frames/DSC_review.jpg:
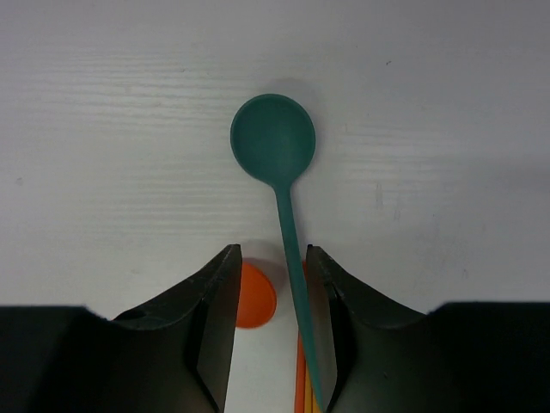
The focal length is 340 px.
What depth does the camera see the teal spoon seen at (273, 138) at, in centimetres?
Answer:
Its depth is about 16.0 centimetres.
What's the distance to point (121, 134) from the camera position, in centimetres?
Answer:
About 17.9 centimetres.
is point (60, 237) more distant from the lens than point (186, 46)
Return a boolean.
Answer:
true
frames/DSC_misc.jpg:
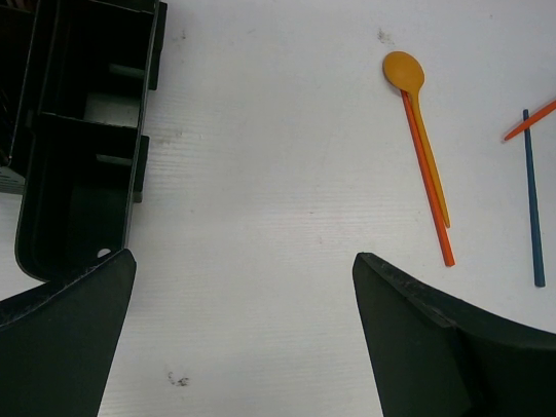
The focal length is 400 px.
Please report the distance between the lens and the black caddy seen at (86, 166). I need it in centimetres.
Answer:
28.6 centimetres.
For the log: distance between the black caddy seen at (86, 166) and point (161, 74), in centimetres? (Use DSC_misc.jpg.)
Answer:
~9.5 centimetres
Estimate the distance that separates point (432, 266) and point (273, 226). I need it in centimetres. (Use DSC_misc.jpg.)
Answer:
They're about 15.9 centimetres apart.
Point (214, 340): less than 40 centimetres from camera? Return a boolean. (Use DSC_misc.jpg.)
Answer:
true
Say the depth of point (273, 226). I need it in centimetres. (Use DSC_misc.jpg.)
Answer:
It's 33.4 centimetres away.
